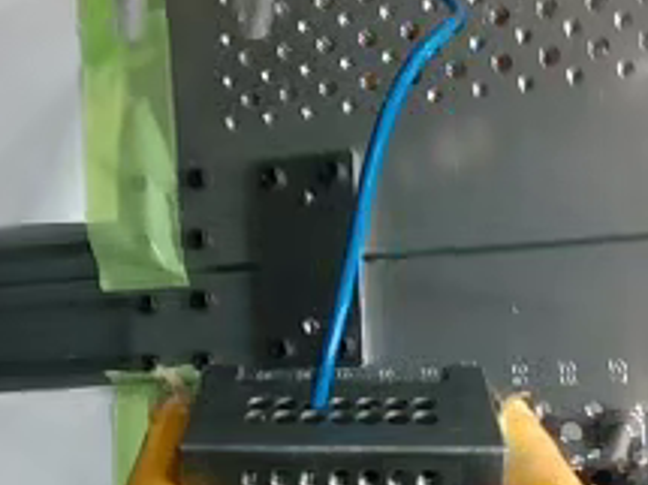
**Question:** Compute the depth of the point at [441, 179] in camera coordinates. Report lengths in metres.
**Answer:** 0.406 m

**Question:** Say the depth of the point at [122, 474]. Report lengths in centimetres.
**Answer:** 44.8 cm

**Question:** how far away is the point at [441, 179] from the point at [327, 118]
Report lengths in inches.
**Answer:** 2.4 in

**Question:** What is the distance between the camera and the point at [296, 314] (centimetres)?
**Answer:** 42.1 cm

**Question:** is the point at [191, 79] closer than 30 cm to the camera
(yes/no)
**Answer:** no

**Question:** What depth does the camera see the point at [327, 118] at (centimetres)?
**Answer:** 42.5 cm

